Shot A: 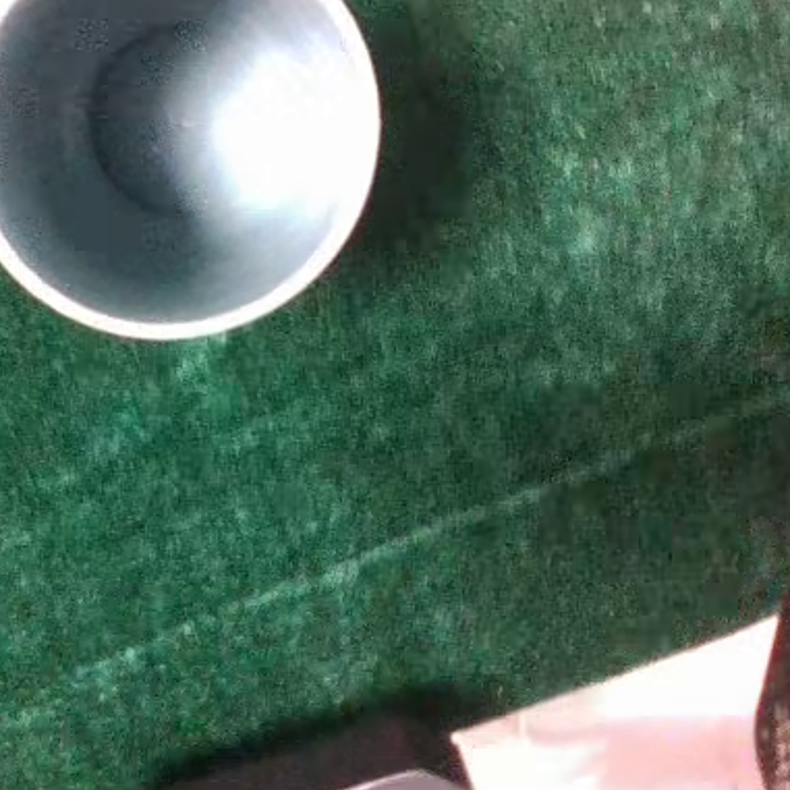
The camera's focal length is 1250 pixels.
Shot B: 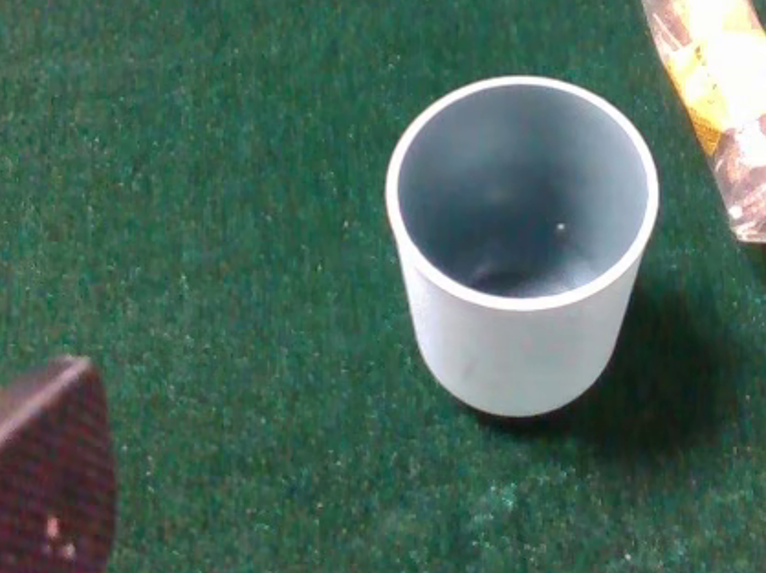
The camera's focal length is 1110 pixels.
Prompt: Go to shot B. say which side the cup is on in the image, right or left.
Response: right

